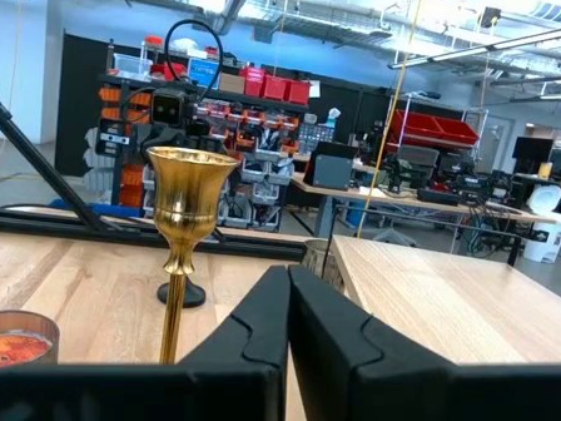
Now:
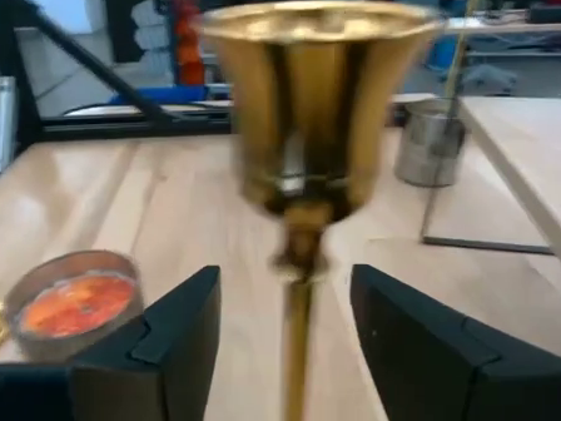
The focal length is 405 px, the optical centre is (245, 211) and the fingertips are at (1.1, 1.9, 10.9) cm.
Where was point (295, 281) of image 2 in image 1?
[173, 270]
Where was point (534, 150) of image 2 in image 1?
[365, 270]
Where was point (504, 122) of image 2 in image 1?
[355, 252]
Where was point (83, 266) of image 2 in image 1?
[9, 324]
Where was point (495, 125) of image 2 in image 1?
[348, 254]
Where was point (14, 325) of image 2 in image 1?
out of view
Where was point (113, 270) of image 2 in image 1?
[34, 332]
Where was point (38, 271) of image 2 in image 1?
out of view
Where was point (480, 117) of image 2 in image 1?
[341, 247]
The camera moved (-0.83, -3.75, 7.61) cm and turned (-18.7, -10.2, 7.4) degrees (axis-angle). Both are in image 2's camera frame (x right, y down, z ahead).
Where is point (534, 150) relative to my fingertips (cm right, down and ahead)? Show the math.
Match in image 1: (365, 270)
Lens distortion: small
With the camera's turn undone = (365, 270) rotated by (18.7, 10.2, -7.4) degrees = (450, 113)
Shift in x = 450 - 534 = -84 px
Pixels from centre = 450 - 245 = 205 px
Depth = (focal length * move right - pixels from centre * move ahead) / shift = (405 * (-0.83) - 205 * 7.61) / (-84) = (-336.15 - 1560.05) / (-84) = -1896.2 / (-84) = 22.6 cm
Right of the camera ~ 16.3 cm
Down from the camera ~ -3.4 cm
From the fingertips = (right, down, depth) - fingertips = (16.3, -3.4, 22.6) - (1.1, 1.9, 10.9) = (15.2, -5.3, 11.7) cm
Would the fingertips close on that exact spot? no
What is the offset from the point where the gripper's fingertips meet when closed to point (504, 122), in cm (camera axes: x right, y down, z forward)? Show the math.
Match in image 1: (355, 252)
Lens distortion: small
With the camera's turn undone = (355, 252) rotated by (18.7, 10.2, -7.4) degrees = (438, 95)
Shift in x = 438 - 504 = -66 px
Pixels from centre = 438 - 245 = 193 px
Depth = (focal length * move right - pixels from centre * move ahead) / shift = (405 * (-0.83) - 193 * 7.61) / (-66) = (-336.15 - 1468.73) / (-66) = -1804.88 / (-66) = 27.3 cm
Right of the camera ~ 17.6 cm
Down from the camera ~ -6.1 cm
From the fingertips = (right, down, depth) - fingertips = (17.6, -6.1, 27.3) - (1.1, 1.9, 10.9) = (16.5, -8.0, 16.4) cm
Would the fingertips close on that exact spot? no
